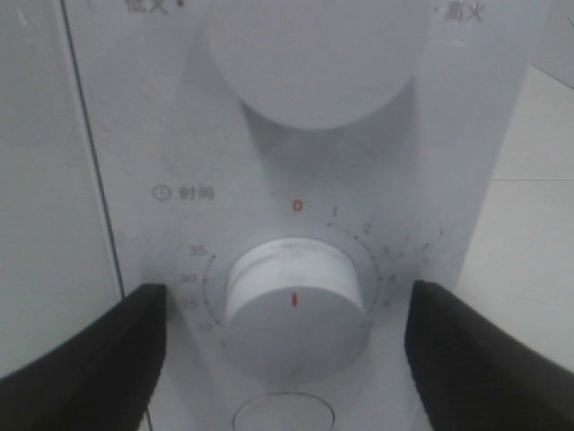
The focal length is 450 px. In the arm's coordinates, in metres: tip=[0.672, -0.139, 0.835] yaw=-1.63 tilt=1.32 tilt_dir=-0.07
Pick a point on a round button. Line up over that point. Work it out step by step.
Round button: at (280, 412)
Where the gripper would land: (287, 315)
Offset right in the image ~ 0.002 m
Offset up in the image ~ 0.004 m
Image right, in the arm's axes = (cos(yaw), sin(yaw)) = (cos(-1.63), sin(-1.63)) = (-0.059, -0.998)
Image up, in the arm's axes = (-sin(yaw), cos(yaw)) = (0.998, -0.059)
Move = offset right * image right + offset up * image up = 0.002 * (-0.059, -0.998) + 0.004 * (0.998, -0.059) = (0.004, -0.002) m
New position = tip + move = (0.672, -0.139) + (0.004, -0.002) = (0.676, -0.141) m
Length of the move = sqrt(0.004**2 + (-0.002)**2) = 0.004 m
Already lined up (within 0.02 m)? 0.004 < 0.02, so yes
